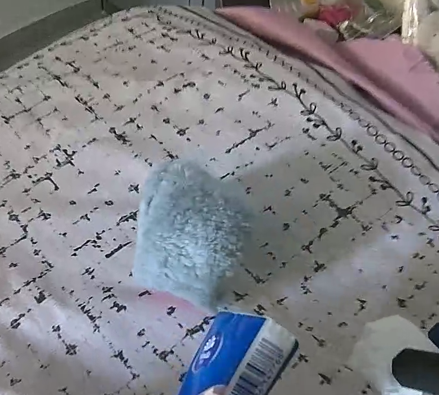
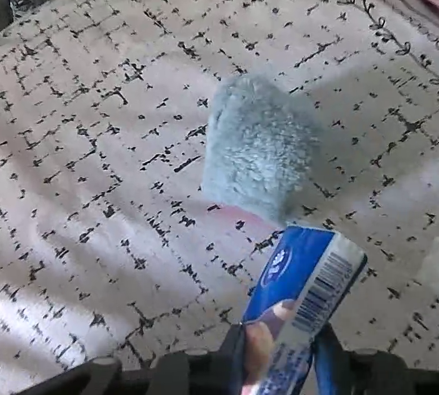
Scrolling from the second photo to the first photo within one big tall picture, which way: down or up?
up
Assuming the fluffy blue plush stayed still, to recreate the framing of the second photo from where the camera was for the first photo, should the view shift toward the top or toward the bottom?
toward the bottom
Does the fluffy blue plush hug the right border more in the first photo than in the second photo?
no
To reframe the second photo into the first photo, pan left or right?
right
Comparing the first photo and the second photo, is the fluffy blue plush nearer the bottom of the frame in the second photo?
no
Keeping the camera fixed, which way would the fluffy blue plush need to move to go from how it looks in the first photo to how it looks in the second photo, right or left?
right
